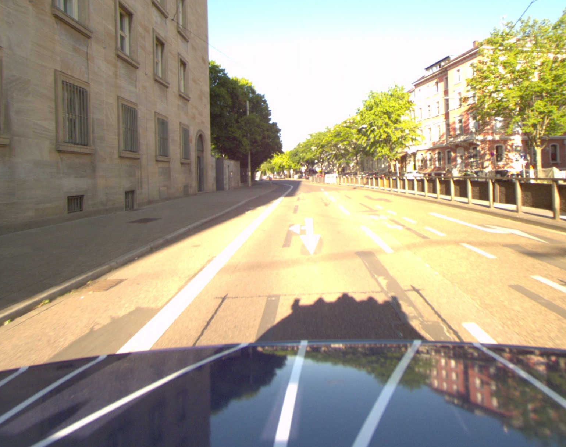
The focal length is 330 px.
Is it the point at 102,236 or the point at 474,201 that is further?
the point at 474,201

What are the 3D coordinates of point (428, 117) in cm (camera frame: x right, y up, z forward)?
(2239, 1624, 4793)

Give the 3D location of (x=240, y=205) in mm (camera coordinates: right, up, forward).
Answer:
(-2150, 1058, 18007)

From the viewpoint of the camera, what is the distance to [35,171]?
961 cm

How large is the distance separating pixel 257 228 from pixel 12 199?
6312 millimetres

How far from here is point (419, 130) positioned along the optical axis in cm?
4586

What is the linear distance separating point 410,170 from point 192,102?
112 ft

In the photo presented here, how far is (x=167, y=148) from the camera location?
18.0 meters

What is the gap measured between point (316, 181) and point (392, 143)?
13686mm

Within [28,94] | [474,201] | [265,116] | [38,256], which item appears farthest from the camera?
[265,116]

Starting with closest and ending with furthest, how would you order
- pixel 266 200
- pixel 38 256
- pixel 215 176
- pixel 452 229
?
pixel 38 256 < pixel 452 229 < pixel 266 200 < pixel 215 176

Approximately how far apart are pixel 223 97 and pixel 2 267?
30.5 meters

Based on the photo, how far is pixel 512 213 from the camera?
984cm

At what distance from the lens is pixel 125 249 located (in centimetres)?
799

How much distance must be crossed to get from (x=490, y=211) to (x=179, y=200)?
51.1ft

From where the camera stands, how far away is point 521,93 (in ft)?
75.2

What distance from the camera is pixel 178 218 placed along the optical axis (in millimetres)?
12902

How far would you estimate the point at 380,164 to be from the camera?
2590 inches

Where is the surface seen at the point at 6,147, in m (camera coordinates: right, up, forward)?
(-6.85, 1.95, 8.65)

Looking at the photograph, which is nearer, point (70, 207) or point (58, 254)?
point (58, 254)

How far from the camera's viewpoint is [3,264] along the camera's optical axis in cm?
682

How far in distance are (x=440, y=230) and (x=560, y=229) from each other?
8.19 feet

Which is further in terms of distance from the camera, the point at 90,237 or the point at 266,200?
the point at 266,200
